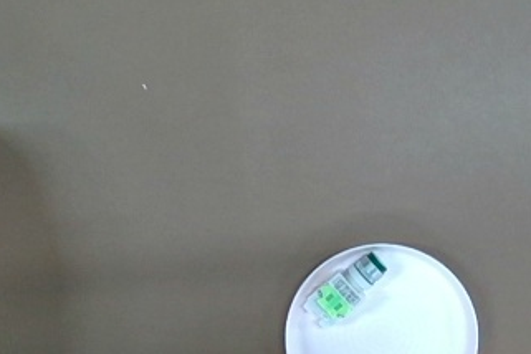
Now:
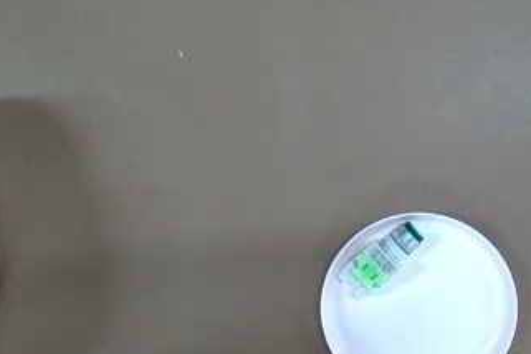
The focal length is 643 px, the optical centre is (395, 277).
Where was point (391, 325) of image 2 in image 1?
[355, 352]
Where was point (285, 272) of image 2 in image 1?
[250, 301]
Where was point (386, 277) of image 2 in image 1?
[350, 306]
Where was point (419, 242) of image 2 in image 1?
[382, 272]
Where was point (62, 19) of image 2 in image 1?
[21, 49]
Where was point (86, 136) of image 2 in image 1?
[47, 166]
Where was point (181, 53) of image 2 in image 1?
[144, 85]
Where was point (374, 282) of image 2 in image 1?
[338, 311]
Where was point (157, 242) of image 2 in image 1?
[120, 272]
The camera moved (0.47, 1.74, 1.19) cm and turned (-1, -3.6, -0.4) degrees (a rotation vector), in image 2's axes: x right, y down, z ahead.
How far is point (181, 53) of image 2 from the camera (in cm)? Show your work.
Same point in image 1: (144, 85)
Lens distortion: small
Without the rotation = (144, 85) rotated by (1, 3.6, 0.4) degrees = (190, 76)
Disparity in y = 76 - 53 = 23 px
Pixels from centre = 76 - 277 = -201 px
Depth = (focal length · move down - pixels from centre · move ahead) / disparity = (643 · 1.74 - (-201) · 1.19) / 23 = (1118.82 - (-239.19)) / 23 = 1358.01 / 23 = 59.0 cm
